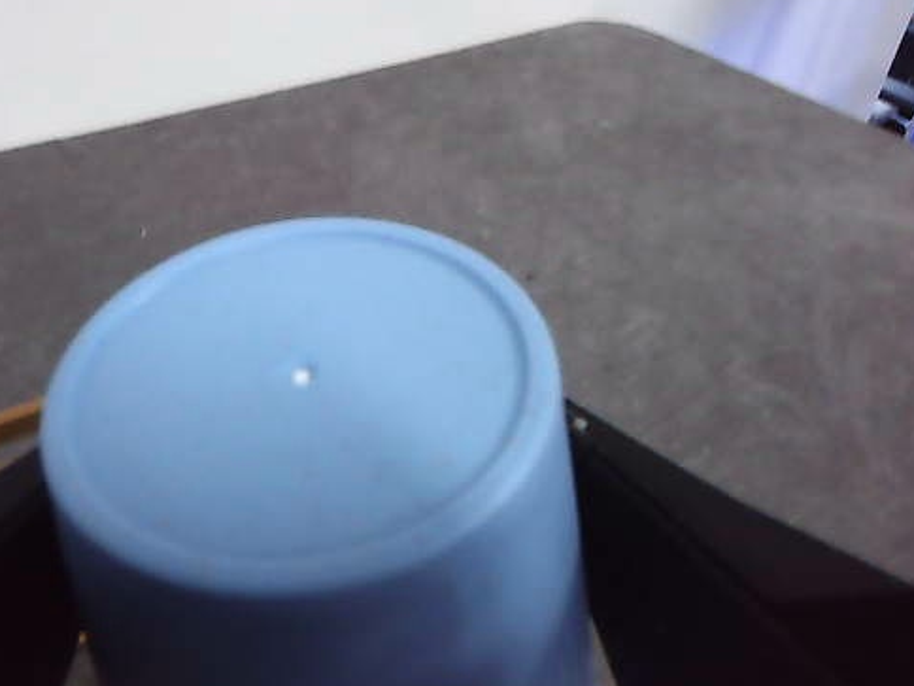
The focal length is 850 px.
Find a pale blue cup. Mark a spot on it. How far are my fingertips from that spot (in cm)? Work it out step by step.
Where the fingertips would meet: pixel (334, 429), depth: about 13.3 cm
Pale blue cup: pixel (306, 445), depth: about 8.5 cm
Forward = object depth - fingertip depth = 8.5 - 13.3 = -4.8 cm
Right of the fingertips: about -0.3 cm
Down from the fingertips: about -0.8 cm
Distance = sqrt(forward^2 + right^2 + down^2) = sqrt((-4.8)^2 + (-0.3)^2 + (-0.8)^2) = 4.9 cm
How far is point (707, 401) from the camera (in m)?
0.424
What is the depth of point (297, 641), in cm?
7.5
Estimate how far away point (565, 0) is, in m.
0.816
